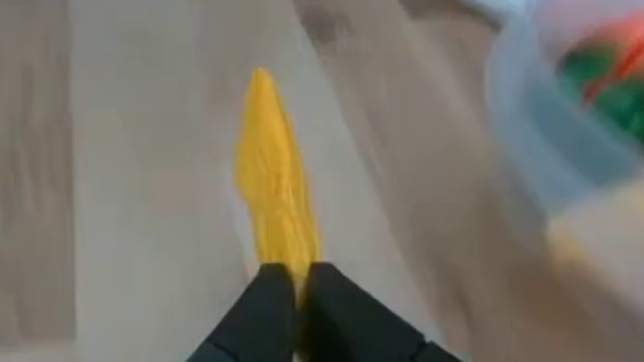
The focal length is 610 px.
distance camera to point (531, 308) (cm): 16.2
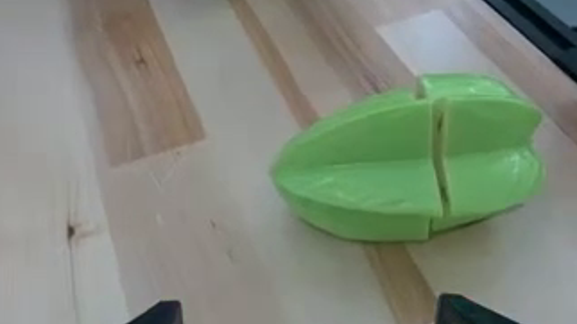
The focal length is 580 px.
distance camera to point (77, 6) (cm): 29.7
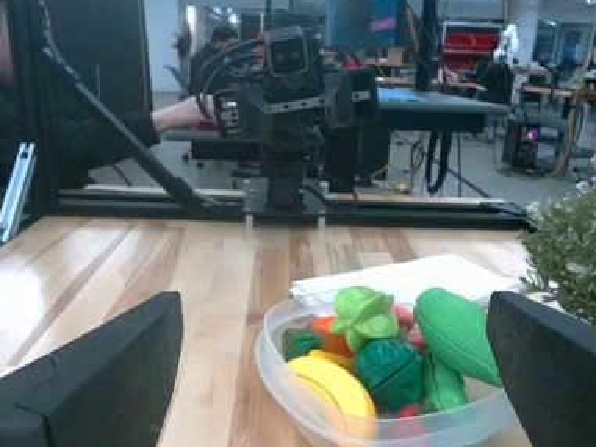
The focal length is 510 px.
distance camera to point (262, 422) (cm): 35.2
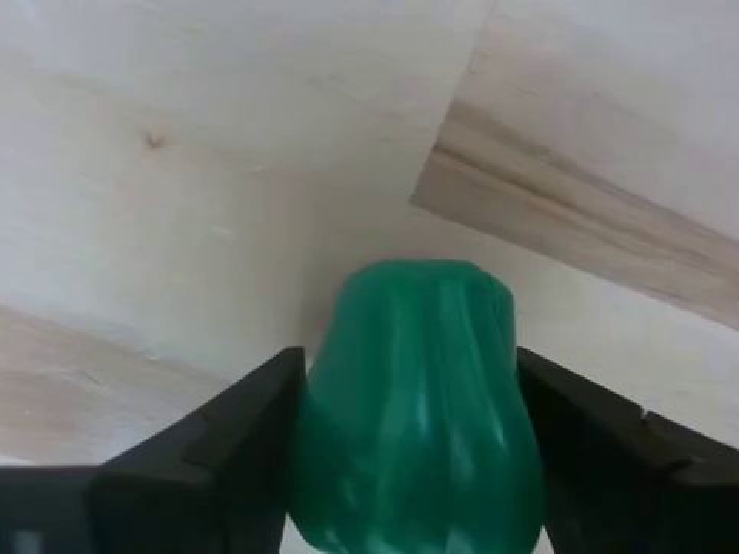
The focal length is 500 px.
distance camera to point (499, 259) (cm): 11.0
